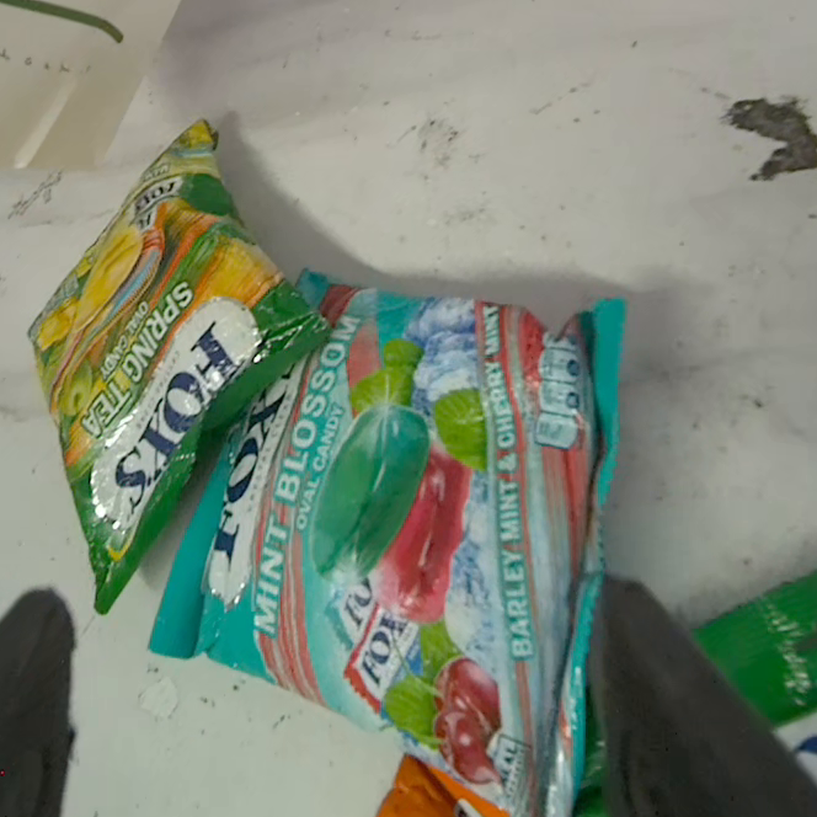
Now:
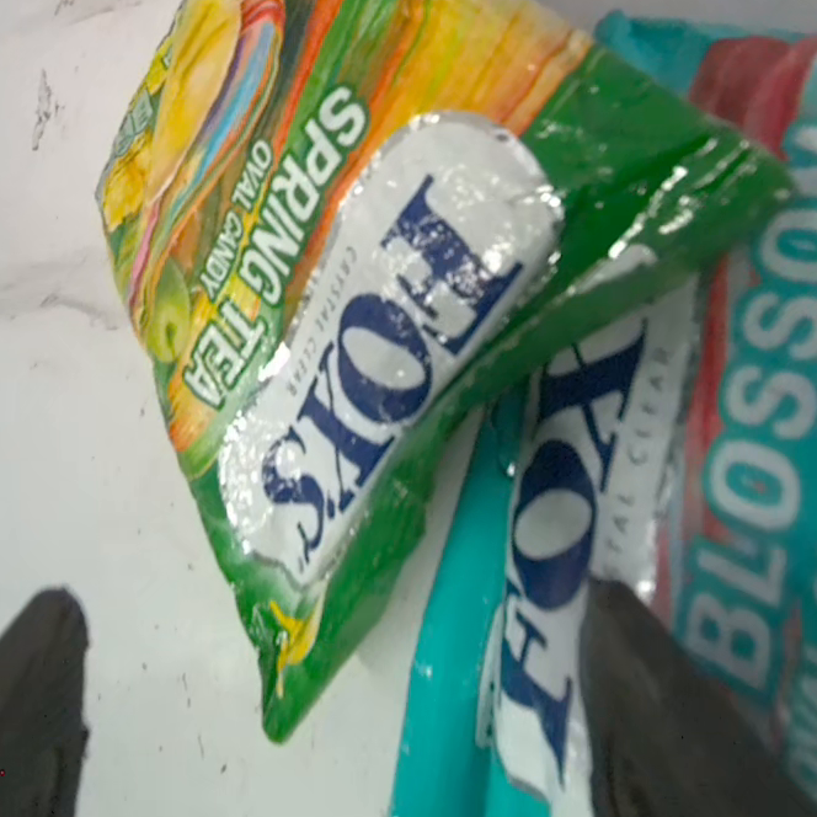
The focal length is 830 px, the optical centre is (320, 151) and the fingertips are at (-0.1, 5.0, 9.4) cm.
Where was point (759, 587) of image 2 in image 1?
[298, 466]
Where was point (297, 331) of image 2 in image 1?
[145, 395]
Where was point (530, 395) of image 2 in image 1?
[244, 422]
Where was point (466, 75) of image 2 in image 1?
[234, 283]
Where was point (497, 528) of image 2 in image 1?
[222, 479]
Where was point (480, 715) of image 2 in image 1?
[203, 571]
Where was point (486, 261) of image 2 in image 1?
[231, 358]
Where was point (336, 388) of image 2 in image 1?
[161, 420]
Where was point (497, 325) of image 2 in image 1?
[232, 384]
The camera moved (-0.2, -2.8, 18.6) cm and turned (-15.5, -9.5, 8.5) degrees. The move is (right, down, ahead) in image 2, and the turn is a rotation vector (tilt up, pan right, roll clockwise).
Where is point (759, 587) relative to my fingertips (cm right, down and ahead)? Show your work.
Same point in image 1: (298, 466)
Lens distortion: small
With the camera's turn undone = (298, 466) rotated by (15.5, 9.5, -8.5) degrees = (462, 220)
Disparity in y = 220 - 587 = -367 px
Pixels from centre = 220 - 151 = 69 px
Depth = (focal length * move down - pixels from centre * move ahead) / disparity = (830 * (-2.8) - 69 * 18.6) / (-367) = (-2324 - 1283.4) / (-367) = -3607.4 / (-367) = 9.8 cm
Right of the camera: about 5.2 cm
Down from the camera: about 4.8 cm
From the fingertips = (right, down, depth) - fingertips = (5.2, 4.8, 9.8) - (-0.1, 5.0, 9.4) = (5.3, -0.2, 0.4) cm
Would the fingertips close on that exact spot? no
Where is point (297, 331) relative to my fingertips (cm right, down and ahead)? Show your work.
Same point in image 1: (145, 395)
Lens distortion: small, but non-square pixels can throw off triangulation
Estimated depth: about 14.4 cm
Right of the camera: about -0.4 cm
Down from the camera: about 2.9 cm
From the fingertips = (right, down, depth) - fingertips = (-0.4, 2.9, 14.4) - (-0.1, 5.0, 9.4) = (-0.3, -2.1, 5.0) cm
Would the fingertips close on that exact spot? no
